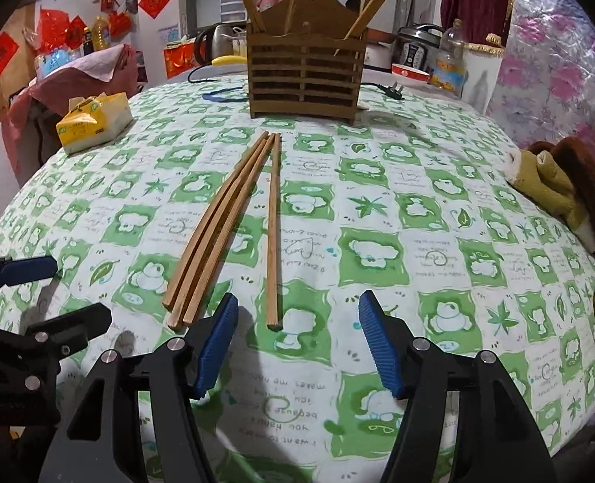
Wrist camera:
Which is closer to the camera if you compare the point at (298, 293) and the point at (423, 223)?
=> point at (298, 293)
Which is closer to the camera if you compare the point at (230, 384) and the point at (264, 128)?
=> point at (230, 384)
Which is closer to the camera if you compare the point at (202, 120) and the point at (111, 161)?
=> point at (111, 161)
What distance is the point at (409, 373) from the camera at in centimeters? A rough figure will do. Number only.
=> 6
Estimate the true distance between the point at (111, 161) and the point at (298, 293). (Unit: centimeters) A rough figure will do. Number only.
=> 28
